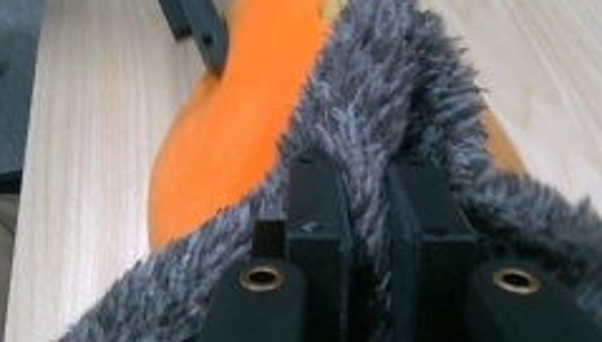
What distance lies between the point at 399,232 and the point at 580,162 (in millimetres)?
197

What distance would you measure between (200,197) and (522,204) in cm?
6.6

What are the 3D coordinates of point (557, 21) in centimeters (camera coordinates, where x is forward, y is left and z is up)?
(29.4, -14.0, 8.2)

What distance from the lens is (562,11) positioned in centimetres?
29.9

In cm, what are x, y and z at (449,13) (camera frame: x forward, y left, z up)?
(30.3, -8.3, 8.8)

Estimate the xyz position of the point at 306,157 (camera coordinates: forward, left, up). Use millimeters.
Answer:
(92, -1, 2)

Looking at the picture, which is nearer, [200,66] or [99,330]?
[99,330]

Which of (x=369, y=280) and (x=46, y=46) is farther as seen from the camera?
(x=46, y=46)

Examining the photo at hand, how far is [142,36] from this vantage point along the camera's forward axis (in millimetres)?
309

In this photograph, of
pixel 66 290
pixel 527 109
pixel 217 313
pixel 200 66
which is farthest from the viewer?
pixel 200 66

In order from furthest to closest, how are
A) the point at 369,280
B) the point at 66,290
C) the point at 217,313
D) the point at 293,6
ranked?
the point at 66,290
the point at 293,6
the point at 369,280
the point at 217,313

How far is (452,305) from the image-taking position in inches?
2.82

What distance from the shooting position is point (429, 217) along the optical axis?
0.07m

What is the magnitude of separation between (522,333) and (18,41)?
58.56 inches

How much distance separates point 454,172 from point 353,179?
18mm

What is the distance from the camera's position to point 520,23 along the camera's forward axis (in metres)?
0.29

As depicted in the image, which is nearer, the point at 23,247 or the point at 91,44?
the point at 23,247

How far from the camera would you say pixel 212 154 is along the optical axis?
0.12 metres

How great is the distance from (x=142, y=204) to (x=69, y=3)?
0.533 feet

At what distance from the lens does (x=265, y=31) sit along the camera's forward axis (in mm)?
132

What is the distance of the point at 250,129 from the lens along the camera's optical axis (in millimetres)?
118

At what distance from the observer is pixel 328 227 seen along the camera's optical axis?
0.238 feet

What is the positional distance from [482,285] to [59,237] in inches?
8.46
